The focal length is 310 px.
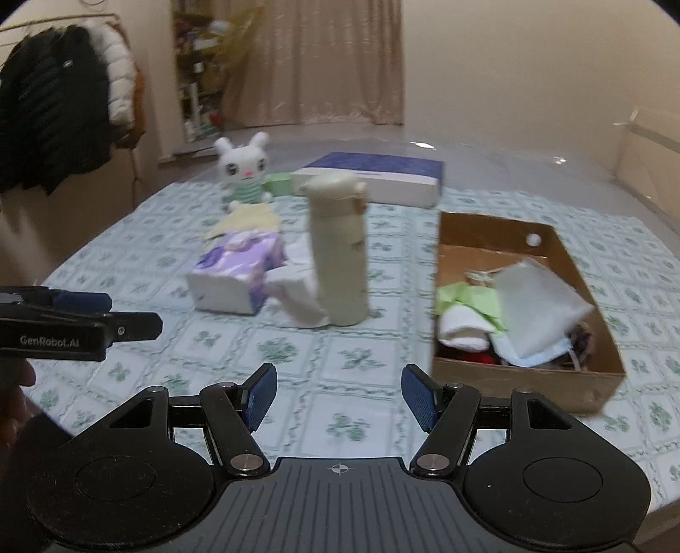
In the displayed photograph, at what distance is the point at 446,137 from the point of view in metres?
1.298

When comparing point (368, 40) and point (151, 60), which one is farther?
point (368, 40)

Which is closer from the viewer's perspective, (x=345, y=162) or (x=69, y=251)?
(x=345, y=162)

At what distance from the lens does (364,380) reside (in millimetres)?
323

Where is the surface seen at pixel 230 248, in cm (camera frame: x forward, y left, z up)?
(42.1, 15.1, 6.5)

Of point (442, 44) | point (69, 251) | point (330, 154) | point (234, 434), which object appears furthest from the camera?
point (69, 251)

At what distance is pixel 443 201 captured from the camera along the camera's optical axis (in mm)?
693

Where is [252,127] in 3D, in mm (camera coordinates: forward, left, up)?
(2119, 659, 1266)

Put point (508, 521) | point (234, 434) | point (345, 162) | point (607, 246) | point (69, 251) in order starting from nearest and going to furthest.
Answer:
point (508, 521) < point (234, 434) < point (607, 246) < point (345, 162) < point (69, 251)

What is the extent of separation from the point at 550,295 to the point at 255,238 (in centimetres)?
39.3

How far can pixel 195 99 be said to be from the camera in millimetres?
1502

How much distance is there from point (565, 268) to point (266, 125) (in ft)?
7.531

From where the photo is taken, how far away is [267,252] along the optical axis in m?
0.443

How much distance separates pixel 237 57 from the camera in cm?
146.7

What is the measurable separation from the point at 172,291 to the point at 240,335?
0.177 meters

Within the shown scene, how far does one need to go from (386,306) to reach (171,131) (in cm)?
196.6

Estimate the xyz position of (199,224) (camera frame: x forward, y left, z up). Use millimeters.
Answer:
(671, 321, 161)

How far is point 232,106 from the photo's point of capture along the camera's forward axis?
2.022 m

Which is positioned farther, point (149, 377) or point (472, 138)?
point (472, 138)

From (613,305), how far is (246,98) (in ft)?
8.081

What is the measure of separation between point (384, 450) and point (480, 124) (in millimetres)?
1472

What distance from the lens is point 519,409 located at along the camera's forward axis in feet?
0.236

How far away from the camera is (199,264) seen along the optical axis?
1.332 feet
